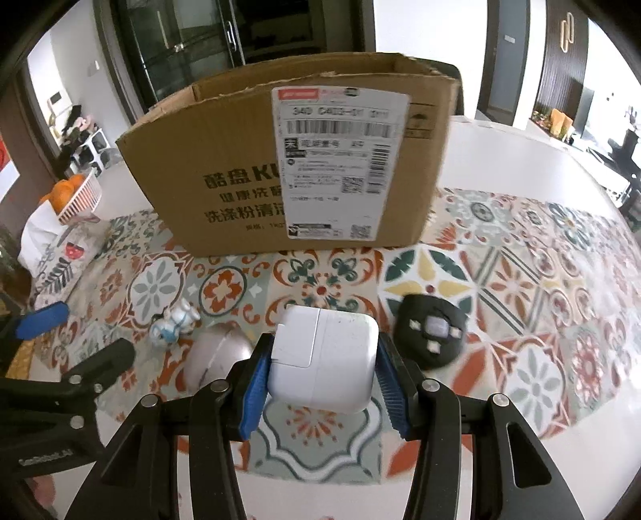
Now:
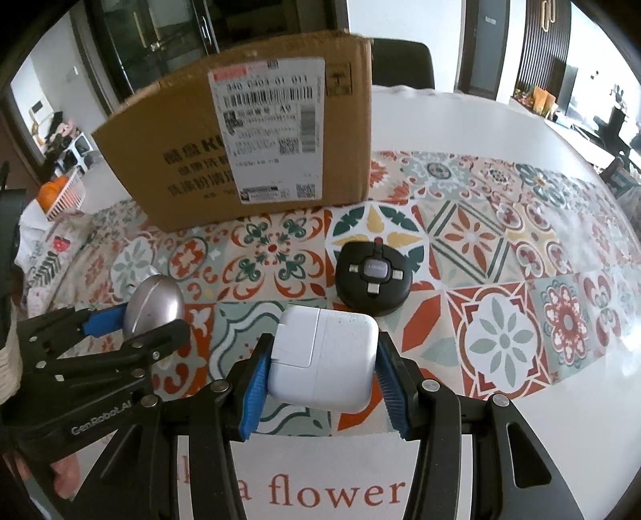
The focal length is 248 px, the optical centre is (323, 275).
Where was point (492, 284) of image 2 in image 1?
[530, 334]
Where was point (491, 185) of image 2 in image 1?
[529, 229]
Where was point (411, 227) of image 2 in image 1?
[460, 275]
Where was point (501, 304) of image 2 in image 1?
[536, 354]
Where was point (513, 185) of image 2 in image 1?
[547, 228]
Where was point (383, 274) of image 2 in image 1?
[443, 332]
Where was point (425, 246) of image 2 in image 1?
[473, 296]
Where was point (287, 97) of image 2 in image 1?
[361, 132]
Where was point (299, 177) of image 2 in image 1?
[357, 217]
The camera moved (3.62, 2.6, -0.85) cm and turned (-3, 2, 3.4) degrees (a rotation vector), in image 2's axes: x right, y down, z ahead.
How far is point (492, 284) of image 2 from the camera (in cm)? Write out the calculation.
Same point in image 1: (530, 334)
Lens distortion: too large to triangulate
Estimated depth ≈ 17.5 cm
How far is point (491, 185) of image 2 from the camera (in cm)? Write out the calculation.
Same point in image 1: (529, 229)
Lens distortion: too large to triangulate
Estimated depth ≈ 23.5 cm
